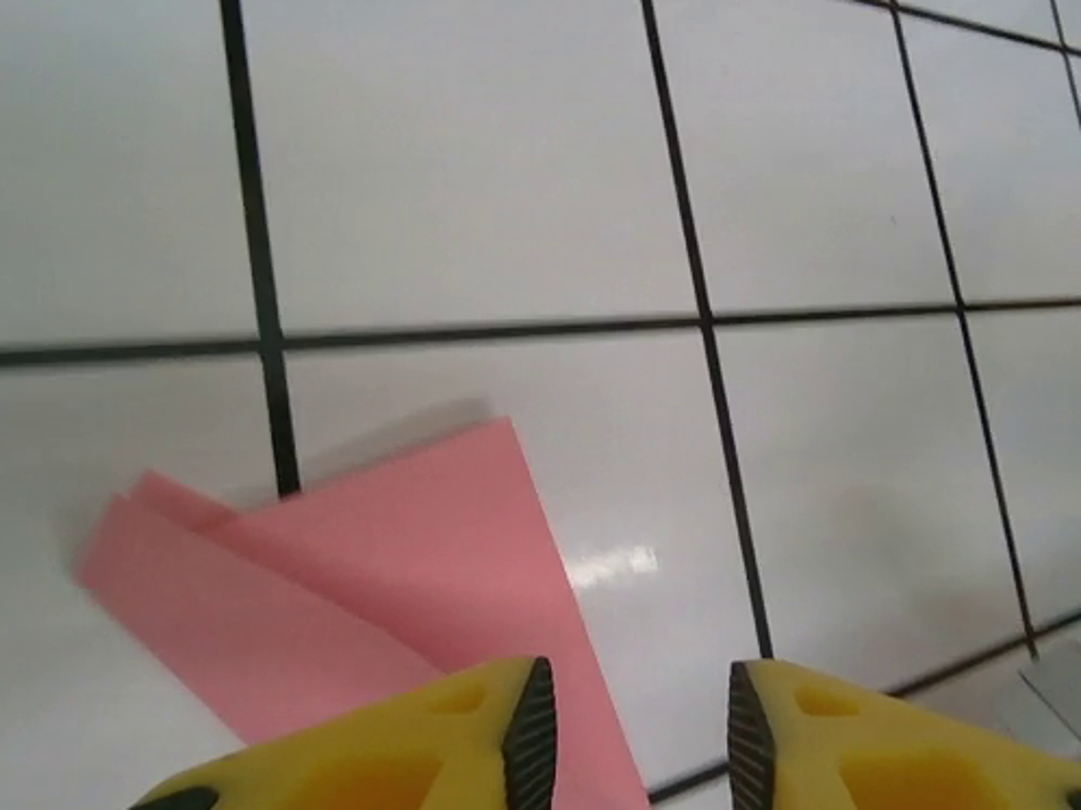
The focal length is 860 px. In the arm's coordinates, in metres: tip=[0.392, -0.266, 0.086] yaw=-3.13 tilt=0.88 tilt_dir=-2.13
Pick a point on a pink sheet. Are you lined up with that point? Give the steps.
Pink sheet: pixel (428, 543)
Spot straight below the gripper: (409, 659)
Gap right in the picture ≈ 0.002 m
Gap up in the picture ≈ 0.021 m
Picture right, in the arm's axes = (cos(yaw), sin(yaw)) = (cos(-3.13), sin(-3.13)) = (-1.000, -0.012)
Picture up, in the arm's axes = (-sin(yaw), cos(yaw)) = (0.012, -1.000)
Move = gap right * picture right + gap up * picture up = 0.002 * (-1.000, -0.012) + 0.021 * (0.012, -1.000) = (-0.002, -0.021) m
Goal = tip + move = (0.392, -0.266) + (-0.002, -0.021) = (0.390, -0.287) m
Length of the move = sqrt((-0.002)^2 + (-0.021)^2) = 0.021 m
Lined up (within 0.02 m)? 0.021 >= 0.02, so no
